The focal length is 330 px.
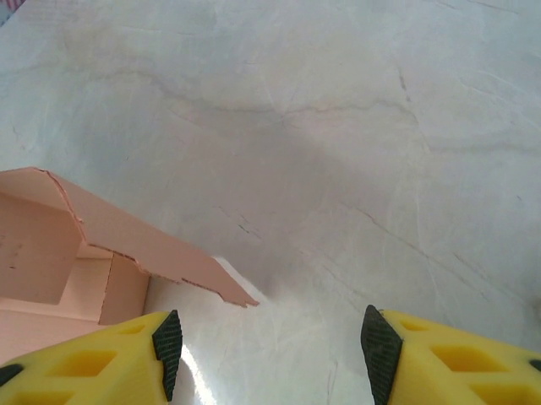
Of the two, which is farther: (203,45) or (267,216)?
(203,45)

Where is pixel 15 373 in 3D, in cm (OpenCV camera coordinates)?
(-4.6, 3.1, 6.0)

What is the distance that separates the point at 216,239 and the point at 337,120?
0.095 meters

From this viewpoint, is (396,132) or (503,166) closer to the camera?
(503,166)

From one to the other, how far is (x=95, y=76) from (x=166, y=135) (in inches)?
5.27

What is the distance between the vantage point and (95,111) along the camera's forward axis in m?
0.286

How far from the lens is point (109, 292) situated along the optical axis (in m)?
0.167

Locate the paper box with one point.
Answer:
[152,250]

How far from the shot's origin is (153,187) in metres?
0.224

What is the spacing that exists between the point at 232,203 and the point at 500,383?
15.2 cm

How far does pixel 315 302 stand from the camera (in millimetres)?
154

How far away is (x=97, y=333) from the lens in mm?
76

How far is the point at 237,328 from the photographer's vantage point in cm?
16.5

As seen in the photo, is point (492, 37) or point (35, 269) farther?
point (492, 37)

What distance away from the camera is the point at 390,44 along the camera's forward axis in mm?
188

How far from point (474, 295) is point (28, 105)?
41.7cm

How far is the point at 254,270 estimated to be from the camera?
0.565 ft

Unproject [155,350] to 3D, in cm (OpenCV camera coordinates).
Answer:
(-2.5, 3.3, 7.5)
